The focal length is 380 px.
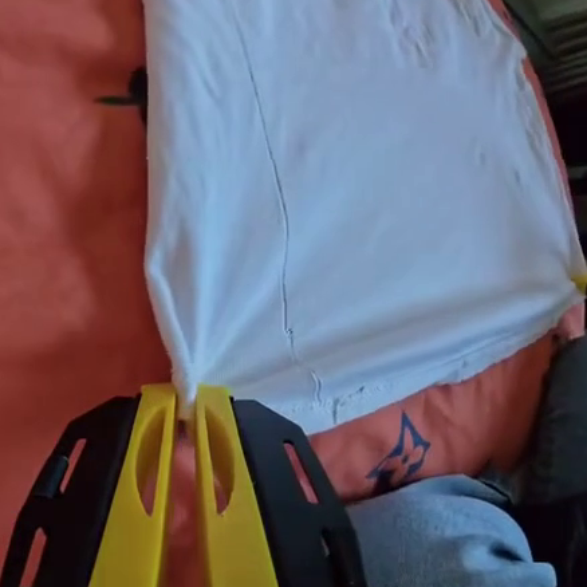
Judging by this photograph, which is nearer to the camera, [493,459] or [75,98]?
[75,98]

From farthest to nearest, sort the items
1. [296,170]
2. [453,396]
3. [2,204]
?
[453,396], [296,170], [2,204]

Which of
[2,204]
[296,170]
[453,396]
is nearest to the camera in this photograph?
[2,204]

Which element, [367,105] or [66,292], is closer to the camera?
[66,292]

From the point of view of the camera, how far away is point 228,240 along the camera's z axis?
20.9 cm

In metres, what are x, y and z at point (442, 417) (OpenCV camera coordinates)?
(0.142, 0.103, 0.332)

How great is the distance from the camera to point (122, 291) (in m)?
0.18

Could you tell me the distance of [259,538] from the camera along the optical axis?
67mm

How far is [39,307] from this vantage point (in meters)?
0.15

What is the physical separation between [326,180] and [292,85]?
7.2 cm

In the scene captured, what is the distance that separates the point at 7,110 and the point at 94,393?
16.2cm

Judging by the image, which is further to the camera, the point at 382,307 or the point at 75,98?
the point at 382,307

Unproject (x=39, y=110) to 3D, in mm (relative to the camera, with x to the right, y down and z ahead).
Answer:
(-124, -108, 164)

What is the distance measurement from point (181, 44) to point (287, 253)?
14.2 centimetres

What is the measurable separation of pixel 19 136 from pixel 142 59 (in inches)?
3.52

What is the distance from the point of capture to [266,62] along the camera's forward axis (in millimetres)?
243

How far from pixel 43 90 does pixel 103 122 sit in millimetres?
40

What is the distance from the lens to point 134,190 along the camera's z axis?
189 mm

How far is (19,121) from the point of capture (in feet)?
0.52

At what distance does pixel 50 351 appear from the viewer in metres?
0.15

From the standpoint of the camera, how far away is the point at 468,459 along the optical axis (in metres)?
0.37

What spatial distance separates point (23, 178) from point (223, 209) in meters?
0.11

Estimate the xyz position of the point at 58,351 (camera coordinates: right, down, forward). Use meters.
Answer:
(-0.112, 0.025, 0.156)
